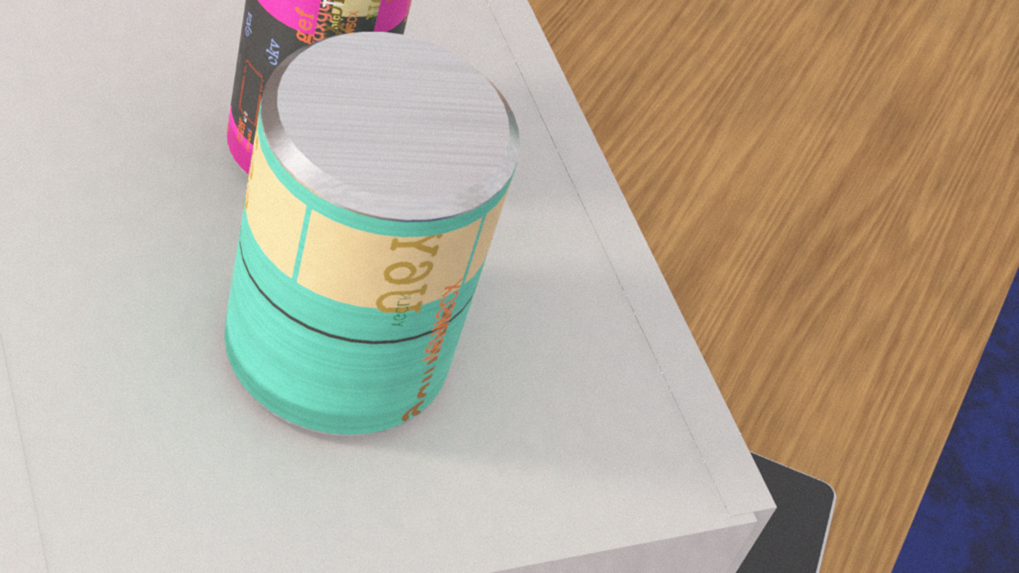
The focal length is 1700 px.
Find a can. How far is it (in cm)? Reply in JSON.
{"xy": [365, 229], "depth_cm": 46.0}
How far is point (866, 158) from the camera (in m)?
1.220
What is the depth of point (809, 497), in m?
1.000
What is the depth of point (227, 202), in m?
0.589
